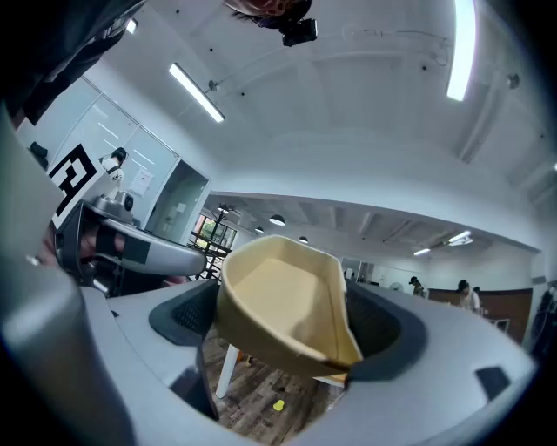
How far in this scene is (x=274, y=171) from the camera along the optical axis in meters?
2.517

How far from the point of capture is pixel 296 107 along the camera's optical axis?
2012 millimetres

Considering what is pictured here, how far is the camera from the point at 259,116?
2.354m

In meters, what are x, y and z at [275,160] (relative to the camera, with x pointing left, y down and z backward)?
(0.086, -1.258, -2.623)

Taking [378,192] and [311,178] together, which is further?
[311,178]

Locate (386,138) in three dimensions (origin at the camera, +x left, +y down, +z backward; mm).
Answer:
(-1902, -1470, -1729)

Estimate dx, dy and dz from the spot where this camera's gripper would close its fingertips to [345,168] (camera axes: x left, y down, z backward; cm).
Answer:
(-105.3, -89.0, -180.2)

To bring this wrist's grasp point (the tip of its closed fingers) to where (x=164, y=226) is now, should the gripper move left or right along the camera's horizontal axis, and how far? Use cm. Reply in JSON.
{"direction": "left", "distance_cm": 322.2}

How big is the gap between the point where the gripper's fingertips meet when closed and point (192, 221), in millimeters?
3522

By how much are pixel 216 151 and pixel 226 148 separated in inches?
13.43

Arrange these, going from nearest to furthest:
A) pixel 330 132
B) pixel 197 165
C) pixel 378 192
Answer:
pixel 378 192
pixel 330 132
pixel 197 165

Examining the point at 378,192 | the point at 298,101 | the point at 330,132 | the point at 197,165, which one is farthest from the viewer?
the point at 197,165

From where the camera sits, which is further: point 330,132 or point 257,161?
point 257,161

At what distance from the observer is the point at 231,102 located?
2107 millimetres

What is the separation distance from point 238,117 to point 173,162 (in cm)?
175.2

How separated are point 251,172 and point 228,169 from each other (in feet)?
3.034

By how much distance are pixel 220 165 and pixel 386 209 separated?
3.823 meters

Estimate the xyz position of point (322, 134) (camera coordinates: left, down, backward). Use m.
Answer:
(-0.866, -1.745, -2.330)

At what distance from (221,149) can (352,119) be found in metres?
3.255

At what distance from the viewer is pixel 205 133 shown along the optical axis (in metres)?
2.789

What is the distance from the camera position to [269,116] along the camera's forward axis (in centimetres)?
231.5

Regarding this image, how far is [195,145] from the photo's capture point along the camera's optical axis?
8.742ft

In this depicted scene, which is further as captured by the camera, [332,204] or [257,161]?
[257,161]

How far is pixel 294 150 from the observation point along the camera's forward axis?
8.280ft

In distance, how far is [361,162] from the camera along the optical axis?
182.3 centimetres

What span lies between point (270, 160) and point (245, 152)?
3.388ft
